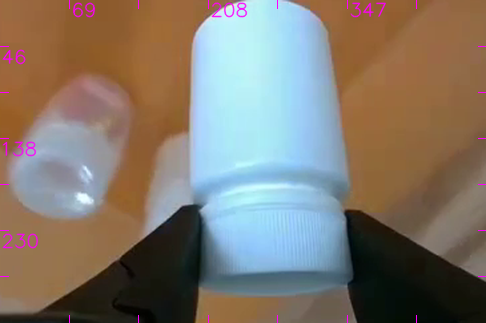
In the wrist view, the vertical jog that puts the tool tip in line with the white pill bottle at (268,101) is 33mm up.
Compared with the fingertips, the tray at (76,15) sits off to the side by 83mm left.
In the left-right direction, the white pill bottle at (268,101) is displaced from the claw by 3mm left.
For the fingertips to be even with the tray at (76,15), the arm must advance 104mm.
